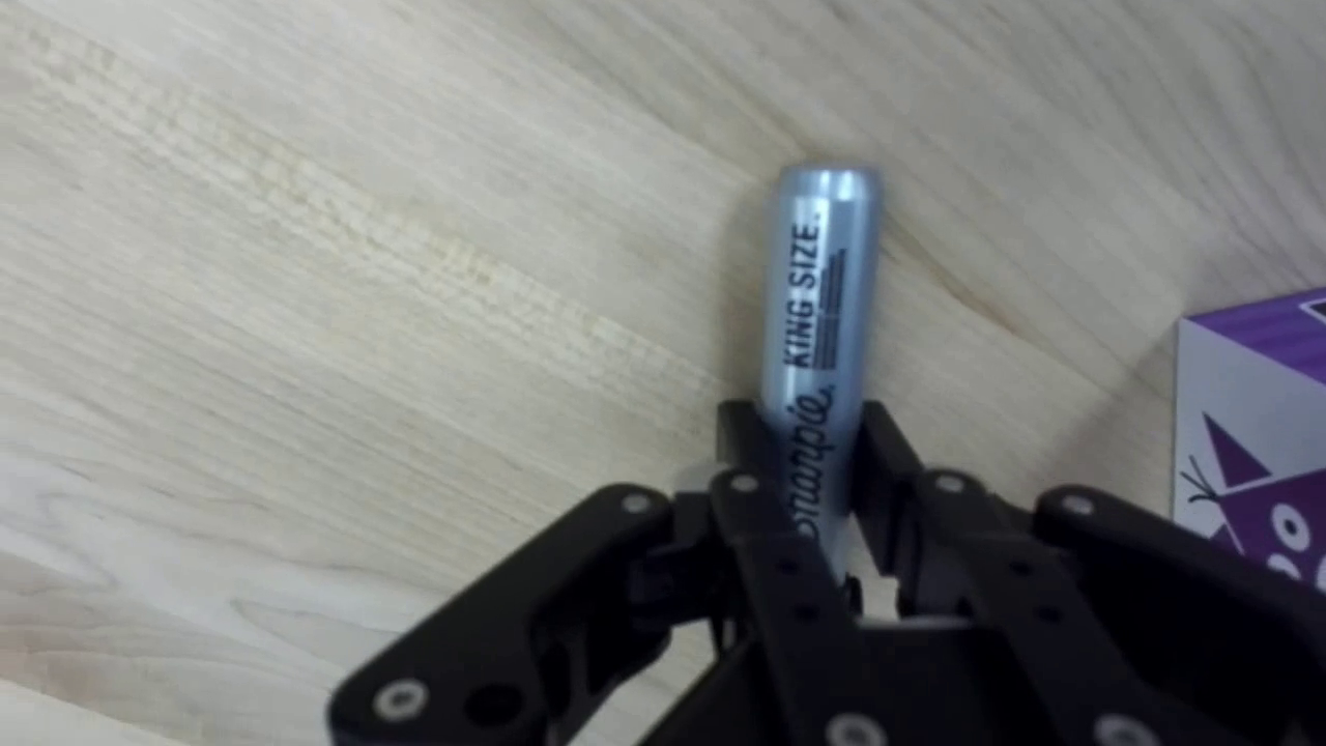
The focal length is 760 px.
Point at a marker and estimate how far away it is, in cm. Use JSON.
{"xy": [831, 195], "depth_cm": 14.0}
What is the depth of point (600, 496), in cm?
12.1
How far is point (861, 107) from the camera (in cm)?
15.2
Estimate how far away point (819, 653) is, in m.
0.081
